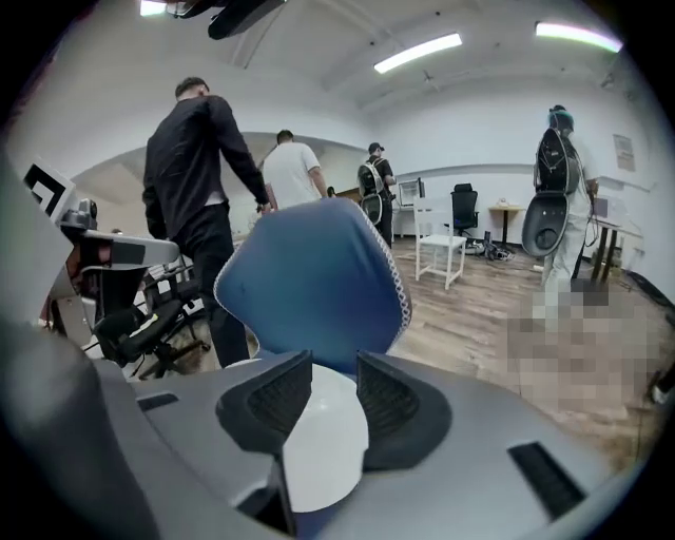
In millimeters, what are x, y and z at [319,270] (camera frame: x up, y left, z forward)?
(3, 31, 272)

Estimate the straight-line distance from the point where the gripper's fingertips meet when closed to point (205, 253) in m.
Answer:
0.626

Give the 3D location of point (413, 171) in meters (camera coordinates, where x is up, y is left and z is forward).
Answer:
(1.961, -1.486, 2.615)

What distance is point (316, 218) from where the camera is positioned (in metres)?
0.266

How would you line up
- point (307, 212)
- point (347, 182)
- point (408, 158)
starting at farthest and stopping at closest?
point (347, 182), point (408, 158), point (307, 212)

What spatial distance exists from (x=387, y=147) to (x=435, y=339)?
3533mm

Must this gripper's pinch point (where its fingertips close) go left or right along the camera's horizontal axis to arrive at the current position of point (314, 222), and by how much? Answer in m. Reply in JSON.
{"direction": "left", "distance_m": 0.032}

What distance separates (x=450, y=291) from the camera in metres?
1.201

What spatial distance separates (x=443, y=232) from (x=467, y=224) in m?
0.580

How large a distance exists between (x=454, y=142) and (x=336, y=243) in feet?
11.002

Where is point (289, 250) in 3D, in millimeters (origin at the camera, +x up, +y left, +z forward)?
(41, 89, 289)

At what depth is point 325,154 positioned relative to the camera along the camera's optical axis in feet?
12.699

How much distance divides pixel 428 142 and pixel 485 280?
2.598 m

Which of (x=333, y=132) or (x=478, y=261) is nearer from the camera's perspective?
(x=478, y=261)

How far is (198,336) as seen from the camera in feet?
3.716

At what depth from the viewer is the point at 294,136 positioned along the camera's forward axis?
1.820 metres

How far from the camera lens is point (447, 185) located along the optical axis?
2.366 meters

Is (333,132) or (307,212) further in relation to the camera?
(333,132)

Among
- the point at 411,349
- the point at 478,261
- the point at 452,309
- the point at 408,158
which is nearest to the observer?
the point at 411,349

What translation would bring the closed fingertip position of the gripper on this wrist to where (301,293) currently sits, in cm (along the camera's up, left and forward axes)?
(1.3, 6.1, 18.8)

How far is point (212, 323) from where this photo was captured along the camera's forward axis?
0.538 m

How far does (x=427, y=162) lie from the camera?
237.2cm

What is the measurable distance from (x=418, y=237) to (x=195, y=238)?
1605mm

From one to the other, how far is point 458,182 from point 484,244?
4.105 ft

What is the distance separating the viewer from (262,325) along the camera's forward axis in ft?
1.167

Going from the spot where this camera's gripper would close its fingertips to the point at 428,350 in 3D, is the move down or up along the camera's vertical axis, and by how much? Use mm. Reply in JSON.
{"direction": "down", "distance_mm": 371}

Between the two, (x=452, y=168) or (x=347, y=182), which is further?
(x=347, y=182)
